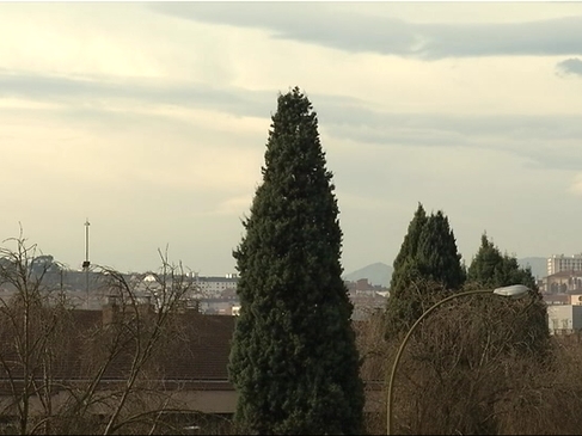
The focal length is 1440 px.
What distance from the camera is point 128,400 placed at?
129 feet

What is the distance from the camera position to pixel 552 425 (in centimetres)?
3935

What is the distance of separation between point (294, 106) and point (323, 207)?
9.48 feet

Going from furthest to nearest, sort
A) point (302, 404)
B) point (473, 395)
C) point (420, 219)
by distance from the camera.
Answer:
point (420, 219), point (473, 395), point (302, 404)

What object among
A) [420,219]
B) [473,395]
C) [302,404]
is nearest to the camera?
[302,404]

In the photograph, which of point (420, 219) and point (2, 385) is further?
point (420, 219)

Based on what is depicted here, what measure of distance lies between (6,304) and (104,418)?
178 inches

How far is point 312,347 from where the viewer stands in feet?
115

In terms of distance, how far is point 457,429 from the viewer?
131ft

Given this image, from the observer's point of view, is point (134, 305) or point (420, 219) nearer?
point (134, 305)

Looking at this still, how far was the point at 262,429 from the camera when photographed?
3514 centimetres

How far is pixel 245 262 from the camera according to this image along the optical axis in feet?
119

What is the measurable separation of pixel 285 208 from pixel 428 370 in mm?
9763

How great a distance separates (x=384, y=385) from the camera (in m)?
44.8

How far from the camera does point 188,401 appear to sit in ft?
157

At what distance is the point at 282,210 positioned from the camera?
36.0 m

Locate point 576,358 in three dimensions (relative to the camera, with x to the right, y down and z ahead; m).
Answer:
(11.45, 5.65, 57.50)

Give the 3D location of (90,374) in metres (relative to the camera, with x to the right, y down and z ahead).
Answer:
(-6.42, 5.01, 46.18)

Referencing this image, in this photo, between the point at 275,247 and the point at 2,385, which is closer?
the point at 275,247

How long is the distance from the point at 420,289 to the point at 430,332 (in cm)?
736

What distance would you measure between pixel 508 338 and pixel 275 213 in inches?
684

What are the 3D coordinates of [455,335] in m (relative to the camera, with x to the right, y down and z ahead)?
(5.44, 3.86, 47.38)

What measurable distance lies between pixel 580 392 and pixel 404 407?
511 cm
